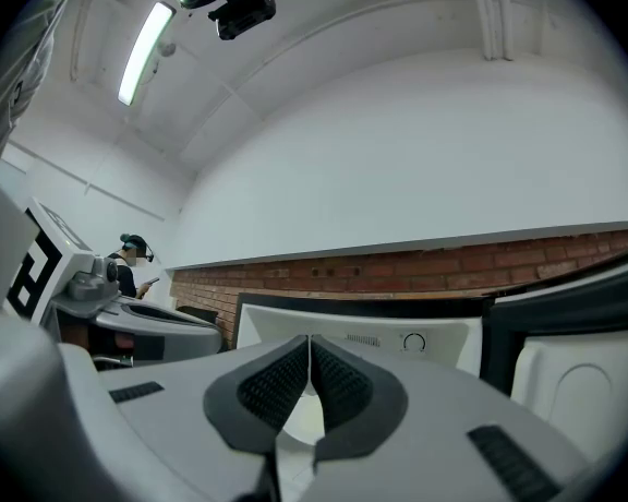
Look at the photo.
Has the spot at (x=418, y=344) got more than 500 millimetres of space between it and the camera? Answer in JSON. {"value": false}
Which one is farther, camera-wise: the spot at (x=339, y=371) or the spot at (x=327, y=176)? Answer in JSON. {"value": "spot at (x=327, y=176)"}
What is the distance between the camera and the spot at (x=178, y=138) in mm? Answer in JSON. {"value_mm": 1703}
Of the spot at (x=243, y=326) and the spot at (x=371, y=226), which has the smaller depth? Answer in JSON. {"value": "spot at (x=243, y=326)"}
